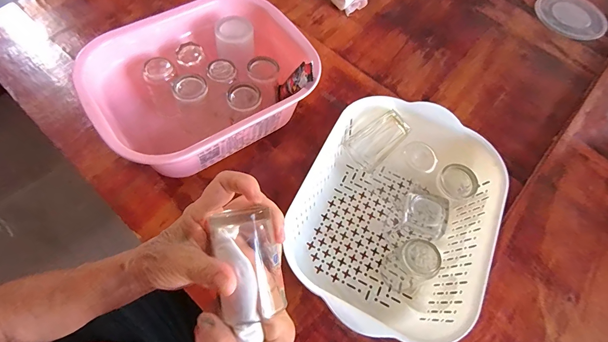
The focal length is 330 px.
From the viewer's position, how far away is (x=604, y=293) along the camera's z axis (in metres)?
0.45

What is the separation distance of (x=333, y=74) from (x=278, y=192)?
25.5 centimetres

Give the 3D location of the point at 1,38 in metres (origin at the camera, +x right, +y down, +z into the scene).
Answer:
(-0.548, -0.240, 0.573)

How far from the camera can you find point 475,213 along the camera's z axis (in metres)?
0.44

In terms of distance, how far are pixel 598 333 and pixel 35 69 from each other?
929mm

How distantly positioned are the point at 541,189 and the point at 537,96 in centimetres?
20.9

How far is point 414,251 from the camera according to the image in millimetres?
385

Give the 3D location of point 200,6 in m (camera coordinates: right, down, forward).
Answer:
(-0.159, -0.252, 0.502)

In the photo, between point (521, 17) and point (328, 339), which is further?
point (521, 17)

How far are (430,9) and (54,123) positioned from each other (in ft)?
2.46

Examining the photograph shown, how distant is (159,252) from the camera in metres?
0.26

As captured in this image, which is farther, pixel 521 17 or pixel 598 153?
pixel 521 17

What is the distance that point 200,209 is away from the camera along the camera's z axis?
0.26 meters

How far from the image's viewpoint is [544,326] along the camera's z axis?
16.86 inches

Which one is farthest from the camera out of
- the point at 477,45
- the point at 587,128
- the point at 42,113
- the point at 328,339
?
the point at 477,45

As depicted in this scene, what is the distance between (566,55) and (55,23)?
1000mm

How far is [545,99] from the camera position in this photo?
0.63 metres

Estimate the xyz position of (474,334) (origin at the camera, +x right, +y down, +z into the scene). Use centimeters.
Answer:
(20.8, 20.2, 41.4)

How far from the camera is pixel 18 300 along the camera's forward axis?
28.4cm

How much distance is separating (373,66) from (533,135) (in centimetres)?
29.8

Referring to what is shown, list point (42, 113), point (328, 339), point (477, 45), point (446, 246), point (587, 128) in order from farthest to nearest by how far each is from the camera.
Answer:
point (477, 45)
point (587, 128)
point (42, 113)
point (446, 246)
point (328, 339)

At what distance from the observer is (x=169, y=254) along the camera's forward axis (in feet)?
0.84

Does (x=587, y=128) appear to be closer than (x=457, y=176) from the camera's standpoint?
No
